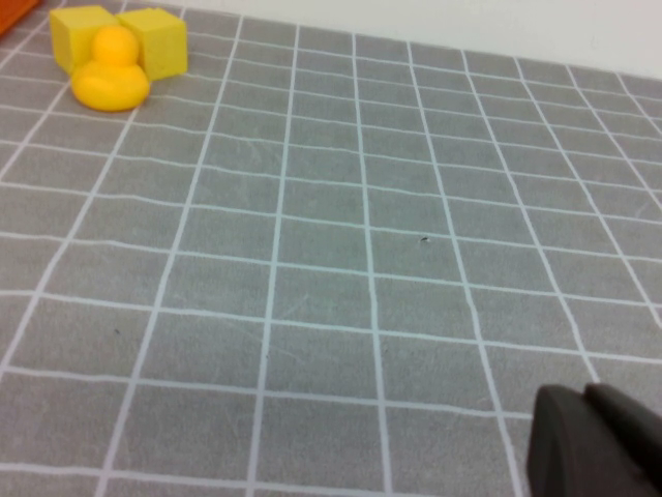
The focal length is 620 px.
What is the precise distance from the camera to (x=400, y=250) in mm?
338

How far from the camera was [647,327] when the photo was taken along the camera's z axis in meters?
0.316

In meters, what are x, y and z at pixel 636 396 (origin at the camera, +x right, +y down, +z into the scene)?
(0.138, 0.058, 0.278)

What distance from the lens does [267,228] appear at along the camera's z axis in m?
0.336

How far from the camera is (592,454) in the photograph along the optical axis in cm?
8.7

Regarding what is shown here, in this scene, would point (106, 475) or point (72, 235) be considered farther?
point (72, 235)

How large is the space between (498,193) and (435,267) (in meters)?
0.098

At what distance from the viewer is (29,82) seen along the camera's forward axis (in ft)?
1.370

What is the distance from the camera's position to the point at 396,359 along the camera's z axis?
275mm

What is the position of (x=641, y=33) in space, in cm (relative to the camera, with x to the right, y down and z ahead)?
(27.9, -20.5, 55.2)

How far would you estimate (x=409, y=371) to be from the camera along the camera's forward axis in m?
0.271

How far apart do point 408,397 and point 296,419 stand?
0.049m

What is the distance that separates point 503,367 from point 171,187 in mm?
202

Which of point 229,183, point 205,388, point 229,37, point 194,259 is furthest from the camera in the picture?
point 229,37

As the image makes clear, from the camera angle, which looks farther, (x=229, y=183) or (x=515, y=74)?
(x=515, y=74)

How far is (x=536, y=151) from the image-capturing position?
17.59 inches

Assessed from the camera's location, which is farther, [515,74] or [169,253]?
[515,74]

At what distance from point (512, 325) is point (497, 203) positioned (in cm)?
11.0

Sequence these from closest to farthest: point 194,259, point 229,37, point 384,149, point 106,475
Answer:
point 106,475 < point 194,259 < point 384,149 < point 229,37

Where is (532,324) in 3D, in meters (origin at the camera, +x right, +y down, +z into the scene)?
(0.101, 0.029, 0.306)

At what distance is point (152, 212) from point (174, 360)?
0.104 meters

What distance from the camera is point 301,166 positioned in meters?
0.391

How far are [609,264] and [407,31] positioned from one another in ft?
1.005
